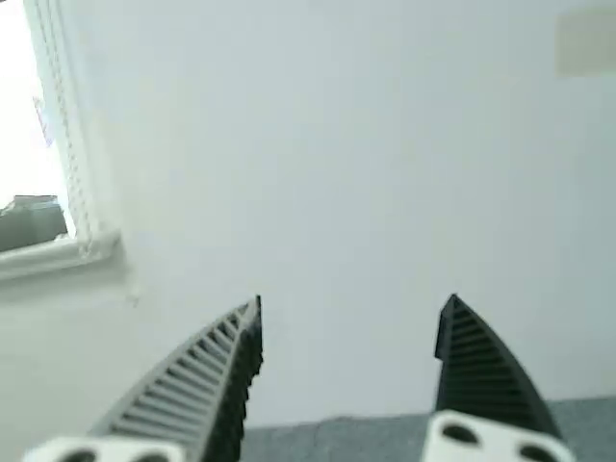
Query: Range to the white wall at (385, 145) (centimeters)? Reply in plain English.
Result: The z-distance from the camera to the white wall at (385, 145) is 49.9 centimeters.
Query: Is the distance from the camera to pixel (264, 104) greater than the distance to pixel (38, 221)?
Result: no
Query: Give the depth of pixel (350, 355) relative to the camera. Use centimeters. Reply in plain English.
Result: Measured from the camera, pixel (350, 355) is 54.3 centimeters away.
Query: If you stretched a string from the white wall at (385, 145) straight to pixel (264, 104), how long would it be (centimeters)? Reply in plain English.
Result: The actual distance between the white wall at (385, 145) and pixel (264, 104) is close to 15.3 centimeters.
Query: Can you tell how far pixel (552, 383) is from the camera (centimeters)? Reply in plain English.
Result: Pixel (552, 383) sits 50.3 centimeters from the camera.
Query: Does pixel (349, 160) sit beyond the 40 centimeters mark from the camera?
Result: yes
Query: Is pixel (587, 237) nearer than 20 centimeters to the camera or not?
Result: no
Query: please estimate depth for pixel (305, 438)
Use centimeters. Reply in plain English.
Result: From the lens, pixel (305, 438) is about 50.5 centimeters away.
